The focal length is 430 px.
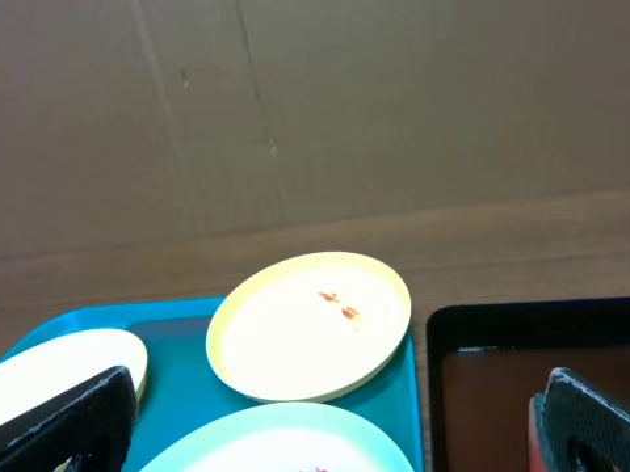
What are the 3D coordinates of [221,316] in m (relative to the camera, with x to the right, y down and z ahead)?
(-0.089, 0.077, 0.413)

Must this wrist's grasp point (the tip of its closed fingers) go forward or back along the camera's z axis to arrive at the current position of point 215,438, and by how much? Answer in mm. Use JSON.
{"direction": "forward", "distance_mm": 202}

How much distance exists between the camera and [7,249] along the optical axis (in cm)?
77.5

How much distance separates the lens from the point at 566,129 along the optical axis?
1.769 ft

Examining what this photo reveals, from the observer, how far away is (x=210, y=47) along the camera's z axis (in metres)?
0.569

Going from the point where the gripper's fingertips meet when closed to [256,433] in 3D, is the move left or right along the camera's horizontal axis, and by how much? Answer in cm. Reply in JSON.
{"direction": "left", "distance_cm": 4.5}

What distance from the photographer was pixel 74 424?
0.076 meters

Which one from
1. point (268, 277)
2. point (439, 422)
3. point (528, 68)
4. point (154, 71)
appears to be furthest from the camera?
point (154, 71)

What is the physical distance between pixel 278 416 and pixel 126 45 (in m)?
0.531

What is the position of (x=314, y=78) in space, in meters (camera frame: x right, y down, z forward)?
(0.000, -0.210, 0.564)

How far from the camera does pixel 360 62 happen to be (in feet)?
1.791

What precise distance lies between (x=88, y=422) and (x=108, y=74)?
2.094 feet

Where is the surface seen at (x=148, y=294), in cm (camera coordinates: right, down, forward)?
(-20.9, 7.4, 55.0)

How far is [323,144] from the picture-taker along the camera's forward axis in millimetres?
601

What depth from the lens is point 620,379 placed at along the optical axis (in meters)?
0.285

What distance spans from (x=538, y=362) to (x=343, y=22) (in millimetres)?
444

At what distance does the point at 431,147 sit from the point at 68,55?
0.519 m

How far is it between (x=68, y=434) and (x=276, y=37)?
1.829 feet

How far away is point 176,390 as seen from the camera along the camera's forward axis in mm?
373

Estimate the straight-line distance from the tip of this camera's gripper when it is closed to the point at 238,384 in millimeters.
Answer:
271

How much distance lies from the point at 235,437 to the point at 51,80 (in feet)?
1.922

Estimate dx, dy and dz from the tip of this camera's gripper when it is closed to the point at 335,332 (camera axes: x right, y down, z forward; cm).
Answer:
(1.4, 5.3, 29.0)

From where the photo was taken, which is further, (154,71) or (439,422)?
(154,71)

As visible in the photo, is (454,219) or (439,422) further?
(454,219)

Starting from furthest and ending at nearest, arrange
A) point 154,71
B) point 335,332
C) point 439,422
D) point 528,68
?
point 154,71
point 528,68
point 335,332
point 439,422

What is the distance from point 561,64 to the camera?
508 mm
